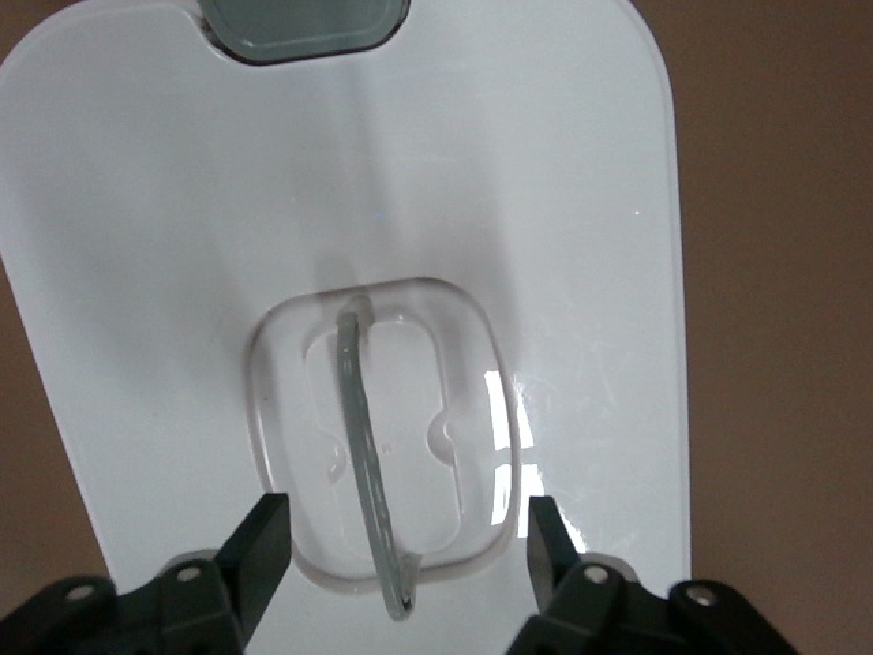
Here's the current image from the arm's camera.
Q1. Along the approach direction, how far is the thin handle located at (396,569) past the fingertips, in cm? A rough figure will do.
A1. Depth-wise, along the approach, the thin handle located at (396,569) lies in front of the fingers by 4 centimetres.

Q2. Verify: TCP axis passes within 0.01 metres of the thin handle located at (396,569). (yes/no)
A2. no

